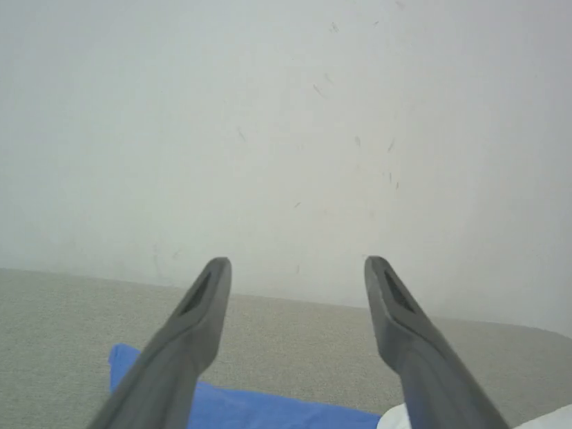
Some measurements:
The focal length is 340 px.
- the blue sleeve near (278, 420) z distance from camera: 0.281 m.
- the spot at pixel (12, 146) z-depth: 0.554 m.
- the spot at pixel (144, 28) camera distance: 0.517 m.
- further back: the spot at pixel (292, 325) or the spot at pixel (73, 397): The spot at pixel (292, 325).
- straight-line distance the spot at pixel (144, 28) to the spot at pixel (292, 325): 0.480 m.
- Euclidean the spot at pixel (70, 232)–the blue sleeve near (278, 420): 0.509 m.
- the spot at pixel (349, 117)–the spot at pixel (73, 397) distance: 0.518 m.
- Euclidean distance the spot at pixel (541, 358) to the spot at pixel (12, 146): 0.891 m.
